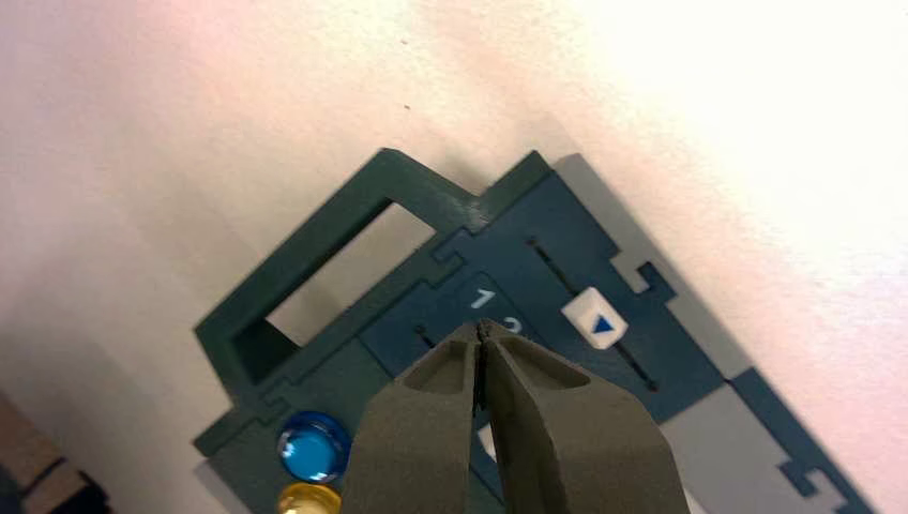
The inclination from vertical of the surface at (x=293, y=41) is 90 deg.
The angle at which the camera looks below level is 76 deg.
